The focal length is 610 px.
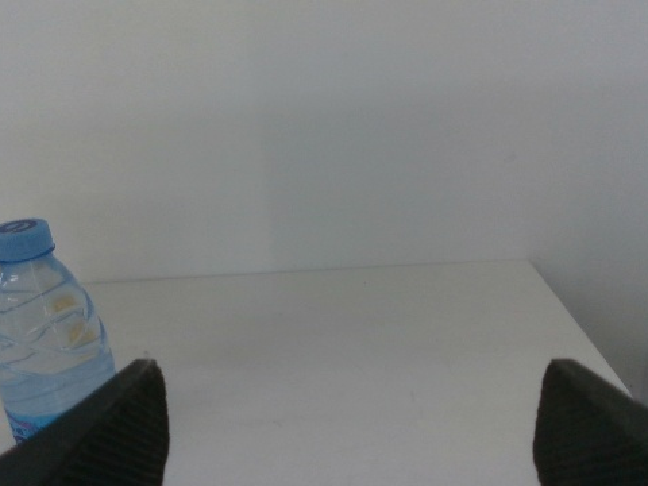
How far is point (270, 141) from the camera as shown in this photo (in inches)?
23.79

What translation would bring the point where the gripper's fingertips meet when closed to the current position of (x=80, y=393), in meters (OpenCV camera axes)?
(-0.145, 0.054, 0.231)

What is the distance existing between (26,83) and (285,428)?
41.3 cm

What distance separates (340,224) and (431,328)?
0.162m

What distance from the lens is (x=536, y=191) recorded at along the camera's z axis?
0.630 metres

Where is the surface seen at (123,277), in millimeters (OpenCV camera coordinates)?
(-217, 37, 656)

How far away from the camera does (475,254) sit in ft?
2.152

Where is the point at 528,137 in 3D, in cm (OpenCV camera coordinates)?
(20.2, -10.5, 60.9)

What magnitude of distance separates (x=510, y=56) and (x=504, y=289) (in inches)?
8.70

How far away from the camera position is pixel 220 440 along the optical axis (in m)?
0.404

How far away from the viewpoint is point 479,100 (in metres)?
0.594

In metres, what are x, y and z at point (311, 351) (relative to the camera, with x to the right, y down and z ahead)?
(-0.011, 0.090, 0.503)

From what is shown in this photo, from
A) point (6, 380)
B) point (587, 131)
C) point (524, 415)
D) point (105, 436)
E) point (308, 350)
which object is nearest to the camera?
point (105, 436)

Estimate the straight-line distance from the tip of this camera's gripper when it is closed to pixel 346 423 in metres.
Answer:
0.309

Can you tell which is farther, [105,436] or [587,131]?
[587,131]

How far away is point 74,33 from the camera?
562 mm

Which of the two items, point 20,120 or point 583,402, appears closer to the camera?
point 583,402

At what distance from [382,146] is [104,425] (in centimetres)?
54.2

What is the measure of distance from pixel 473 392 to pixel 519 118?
0.291 m

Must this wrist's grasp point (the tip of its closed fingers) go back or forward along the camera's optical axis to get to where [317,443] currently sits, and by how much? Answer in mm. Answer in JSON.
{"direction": "forward", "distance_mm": 278}

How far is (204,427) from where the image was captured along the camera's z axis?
41.7cm

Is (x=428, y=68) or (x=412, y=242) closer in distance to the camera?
(x=428, y=68)

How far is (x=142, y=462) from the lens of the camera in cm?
10.3

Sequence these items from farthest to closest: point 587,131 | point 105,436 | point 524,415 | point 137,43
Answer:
1. point 587,131
2. point 137,43
3. point 524,415
4. point 105,436

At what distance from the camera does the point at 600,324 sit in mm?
690

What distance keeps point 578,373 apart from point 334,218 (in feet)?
1.742

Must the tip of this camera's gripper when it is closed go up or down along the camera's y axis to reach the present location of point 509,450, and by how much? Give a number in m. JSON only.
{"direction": "down", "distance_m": 0.096}
